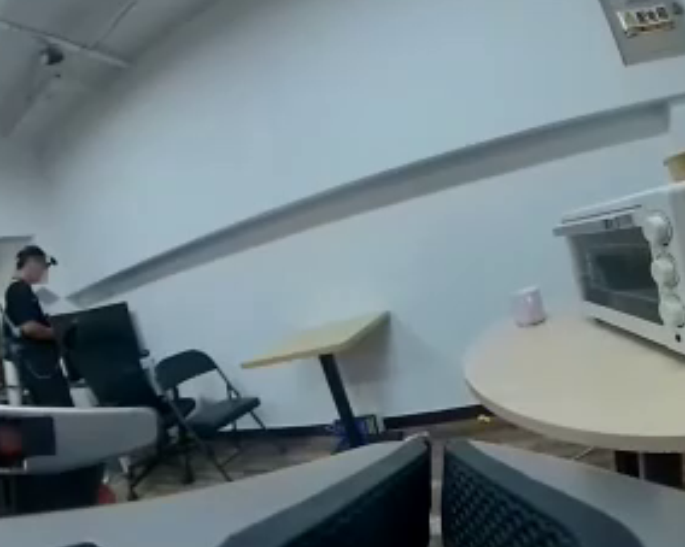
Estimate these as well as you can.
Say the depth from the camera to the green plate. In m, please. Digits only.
Not in view.
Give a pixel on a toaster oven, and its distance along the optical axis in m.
[683, 261], 0.34 m
